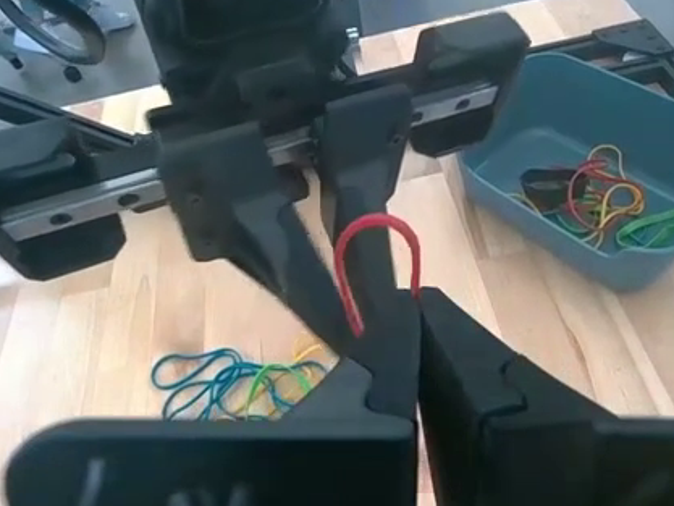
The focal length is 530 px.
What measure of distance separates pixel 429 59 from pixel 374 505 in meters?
0.172

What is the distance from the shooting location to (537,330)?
0.393 m

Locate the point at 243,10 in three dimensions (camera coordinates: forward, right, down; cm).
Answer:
(16.1, -2.9, -7.5)

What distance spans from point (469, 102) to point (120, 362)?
0.369m

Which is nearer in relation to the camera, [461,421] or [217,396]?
[461,421]

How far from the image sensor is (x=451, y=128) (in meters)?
0.214

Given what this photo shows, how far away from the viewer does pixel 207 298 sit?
0.467m

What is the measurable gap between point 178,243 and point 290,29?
0.372 m

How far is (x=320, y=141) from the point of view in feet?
0.555

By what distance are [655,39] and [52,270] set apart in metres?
0.590

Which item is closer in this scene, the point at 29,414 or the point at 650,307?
the point at 650,307

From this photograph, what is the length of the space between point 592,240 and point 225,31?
1.192ft

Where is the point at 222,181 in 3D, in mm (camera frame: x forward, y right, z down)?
(150, -32, -20)

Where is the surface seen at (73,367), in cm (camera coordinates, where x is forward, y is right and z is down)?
(45.0, -22.1, 9.6)

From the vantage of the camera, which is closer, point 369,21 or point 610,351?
point 610,351

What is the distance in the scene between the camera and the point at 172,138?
0.509 feet

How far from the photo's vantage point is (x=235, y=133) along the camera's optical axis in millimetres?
150

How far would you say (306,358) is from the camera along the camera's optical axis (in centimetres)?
41.6

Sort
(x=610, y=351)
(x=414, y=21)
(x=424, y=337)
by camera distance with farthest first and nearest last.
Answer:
(x=414, y=21), (x=610, y=351), (x=424, y=337)

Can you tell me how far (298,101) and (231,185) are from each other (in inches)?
1.65

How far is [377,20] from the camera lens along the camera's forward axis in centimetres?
195.6

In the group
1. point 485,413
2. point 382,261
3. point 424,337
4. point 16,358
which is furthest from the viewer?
point 16,358

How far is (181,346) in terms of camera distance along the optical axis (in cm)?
44.3
